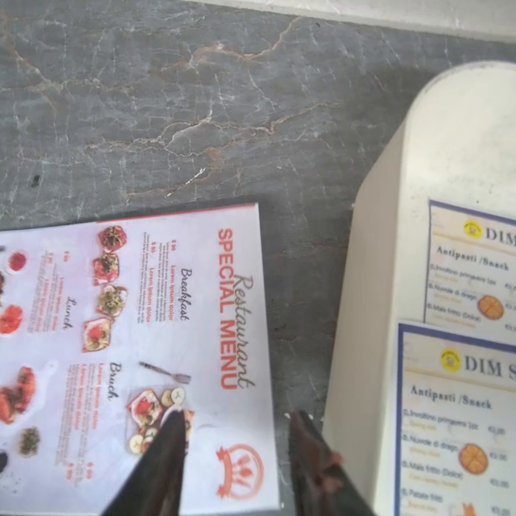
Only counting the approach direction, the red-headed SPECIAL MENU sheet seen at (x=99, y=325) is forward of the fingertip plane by 7.5 cm.
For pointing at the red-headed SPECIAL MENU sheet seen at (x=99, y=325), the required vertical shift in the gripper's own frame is down.
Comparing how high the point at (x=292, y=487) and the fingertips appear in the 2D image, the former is lower.
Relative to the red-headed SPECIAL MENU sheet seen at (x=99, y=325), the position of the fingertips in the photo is lower.
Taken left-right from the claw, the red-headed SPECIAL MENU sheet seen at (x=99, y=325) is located 8.6 cm left.
